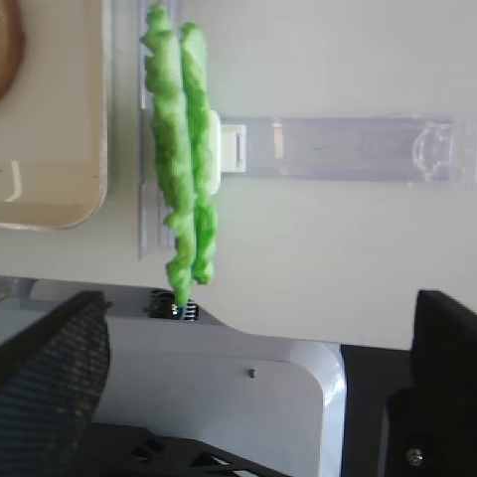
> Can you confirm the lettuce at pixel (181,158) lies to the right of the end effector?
no
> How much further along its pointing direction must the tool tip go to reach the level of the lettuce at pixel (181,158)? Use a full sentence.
Ignoring sideways offset, the lettuce at pixel (181,158) is ahead of the fingertips along the approach axis by 2 inches.
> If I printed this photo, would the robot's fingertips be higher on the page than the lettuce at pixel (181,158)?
No.
